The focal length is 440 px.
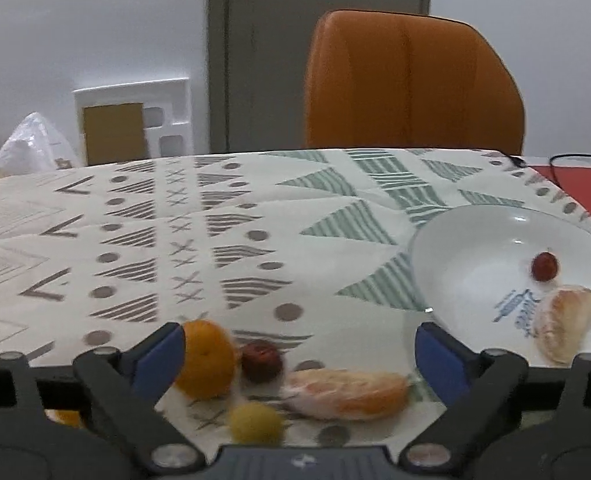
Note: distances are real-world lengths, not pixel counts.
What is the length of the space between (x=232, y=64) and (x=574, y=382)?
165.0cm

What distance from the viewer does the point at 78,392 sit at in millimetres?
85

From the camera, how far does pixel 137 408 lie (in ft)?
0.239

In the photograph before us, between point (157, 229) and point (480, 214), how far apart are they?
0.899 feet

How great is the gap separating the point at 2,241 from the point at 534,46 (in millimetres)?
1320

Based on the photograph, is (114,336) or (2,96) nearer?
(114,336)

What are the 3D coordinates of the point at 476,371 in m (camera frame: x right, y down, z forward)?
(0.045, 0.033, 0.098)

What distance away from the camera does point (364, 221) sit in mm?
380

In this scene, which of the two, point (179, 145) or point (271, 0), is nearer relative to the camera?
point (271, 0)

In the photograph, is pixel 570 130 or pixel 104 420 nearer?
pixel 104 420

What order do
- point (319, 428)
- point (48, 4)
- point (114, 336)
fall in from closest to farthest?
point (319, 428) → point (114, 336) → point (48, 4)

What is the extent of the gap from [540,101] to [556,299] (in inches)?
41.46

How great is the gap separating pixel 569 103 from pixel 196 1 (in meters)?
1.283

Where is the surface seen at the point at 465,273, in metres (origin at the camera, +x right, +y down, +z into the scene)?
(0.131, 0.026, 0.316)

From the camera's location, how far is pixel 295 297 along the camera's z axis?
29.4 centimetres

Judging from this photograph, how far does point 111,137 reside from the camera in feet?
5.028

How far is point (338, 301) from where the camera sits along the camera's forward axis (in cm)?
29.2

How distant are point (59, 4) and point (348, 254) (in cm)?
157.3

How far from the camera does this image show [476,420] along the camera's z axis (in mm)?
69

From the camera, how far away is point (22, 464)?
5.0 cm

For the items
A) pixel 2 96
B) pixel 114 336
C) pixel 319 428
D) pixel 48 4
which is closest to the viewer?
pixel 319 428

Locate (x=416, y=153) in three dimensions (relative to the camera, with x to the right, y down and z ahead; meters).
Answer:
(0.152, -0.108, 0.522)

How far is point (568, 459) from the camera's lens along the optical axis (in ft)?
0.169
